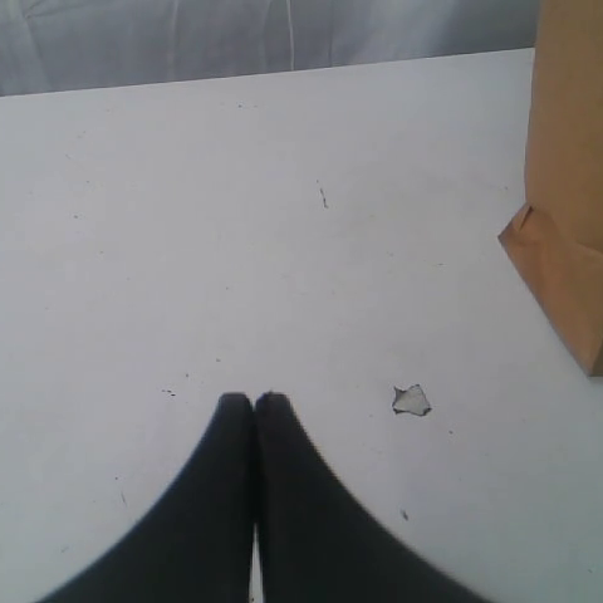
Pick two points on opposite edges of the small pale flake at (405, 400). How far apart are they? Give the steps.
Actual size ≈ 1.9 cm
Endpoints: (393, 400), (427, 400)
Size in pixels = 427 − 393 = 34 px
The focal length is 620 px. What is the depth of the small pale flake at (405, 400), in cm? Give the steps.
Depth = focal length × actual size / size in pixels = 620 × 1.9 / 34 = 34.6 cm
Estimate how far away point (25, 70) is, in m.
0.730
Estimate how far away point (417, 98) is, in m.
0.639
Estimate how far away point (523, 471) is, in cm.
31.5
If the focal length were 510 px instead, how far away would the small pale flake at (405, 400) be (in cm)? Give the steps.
Depth = focal length × actual size / size in pixels = 510 × 1.9 / 34 = 28.5 cm
